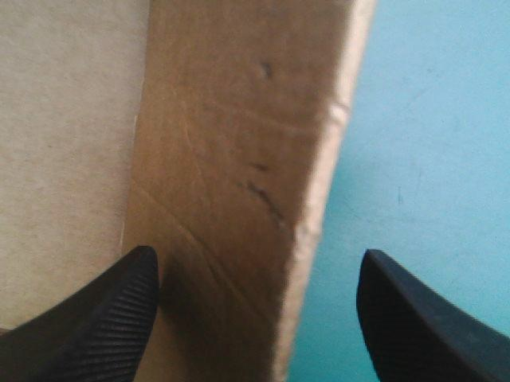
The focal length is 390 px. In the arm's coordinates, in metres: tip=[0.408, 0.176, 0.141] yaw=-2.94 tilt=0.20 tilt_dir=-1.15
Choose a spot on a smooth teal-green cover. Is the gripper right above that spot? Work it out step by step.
Smooth teal-green cover: at (420, 191)
Going straight down, the gripper lands at: (258, 275)
Offset right in the picture ≈ 0.066 m
Offset up in the picture ≈ 0.018 m
Picture right, in the arm's axes = (cos(yaw), sin(yaw)) = (cos(-2.94), sin(-2.94)) = (-0.980, -0.200)
Picture up, in the arm's axes = (-sin(yaw), cos(yaw)) = (0.200, -0.980)
Move = offset right * picture right + offset up * picture up = 0.066 * (-0.980, -0.200) + 0.018 * (0.200, -0.980) = (-0.061, -0.031) m
Target = tip + move = (0.408, 0.176) + (-0.061, -0.031) = (0.347, 0.145) m
Distance to move = sqrt((-0.061)^2 + (-0.031)^2) = 0.068 m
Lined up (within 0.02 m)? 0.068 >= 0.02, so no
